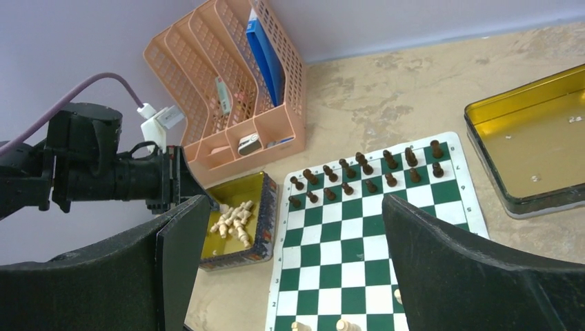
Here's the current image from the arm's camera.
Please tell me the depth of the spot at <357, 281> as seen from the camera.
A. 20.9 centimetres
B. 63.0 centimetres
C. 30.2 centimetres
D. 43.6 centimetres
D.
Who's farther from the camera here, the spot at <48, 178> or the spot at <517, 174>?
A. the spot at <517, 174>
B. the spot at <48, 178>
A.
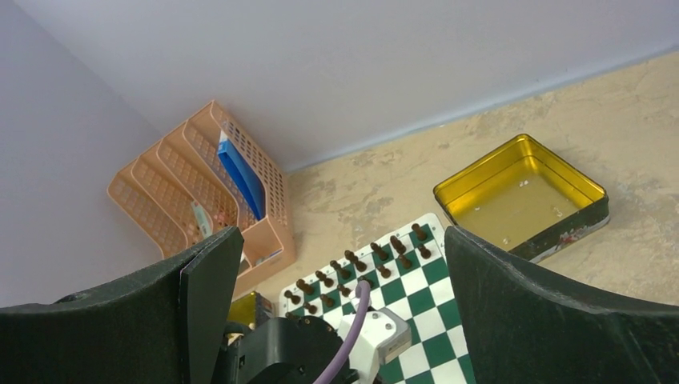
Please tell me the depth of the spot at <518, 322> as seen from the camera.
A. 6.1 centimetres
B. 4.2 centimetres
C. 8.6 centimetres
C.
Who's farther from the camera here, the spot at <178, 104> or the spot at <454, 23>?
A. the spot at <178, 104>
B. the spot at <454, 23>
A.
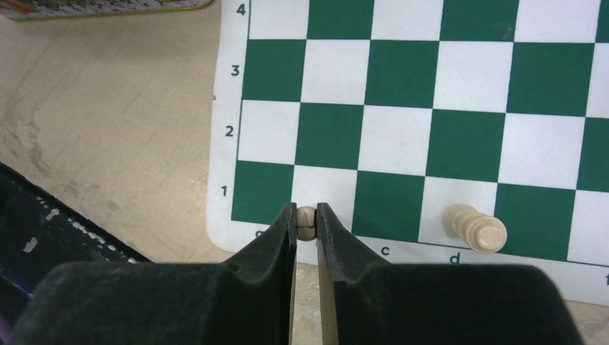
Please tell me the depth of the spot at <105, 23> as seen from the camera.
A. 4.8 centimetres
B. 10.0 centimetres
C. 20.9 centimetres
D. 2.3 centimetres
C.
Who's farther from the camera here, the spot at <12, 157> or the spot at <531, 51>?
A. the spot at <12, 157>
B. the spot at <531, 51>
A.
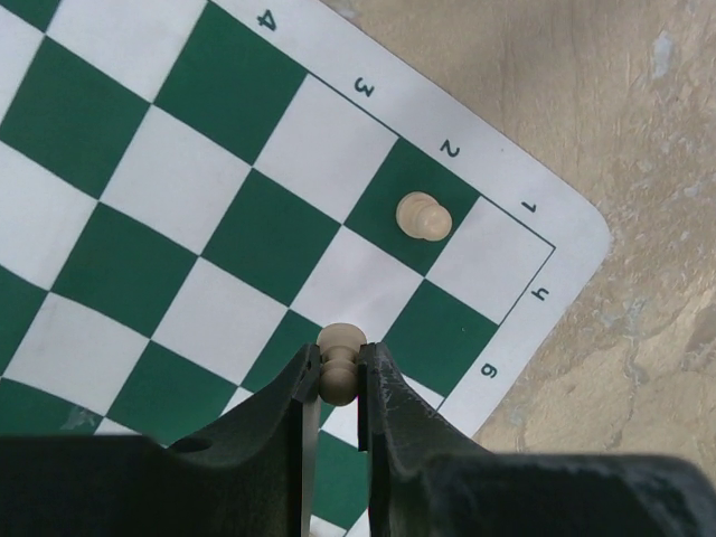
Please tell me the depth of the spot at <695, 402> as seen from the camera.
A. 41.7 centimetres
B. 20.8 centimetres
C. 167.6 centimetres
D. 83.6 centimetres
B.
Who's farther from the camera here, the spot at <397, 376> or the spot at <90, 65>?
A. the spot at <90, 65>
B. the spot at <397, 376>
A.
